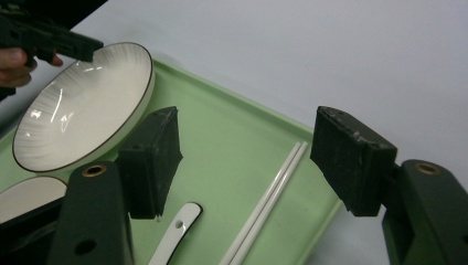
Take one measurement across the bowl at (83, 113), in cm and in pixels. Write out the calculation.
Real size ≈ 18.8 cm
Edges: (28, 169), (146, 51)
Apparent size = sqrt((146 - 28)^2 + (169 - 51)^2) = 167 px
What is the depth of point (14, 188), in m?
0.173
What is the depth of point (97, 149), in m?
0.235
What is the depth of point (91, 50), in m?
0.308
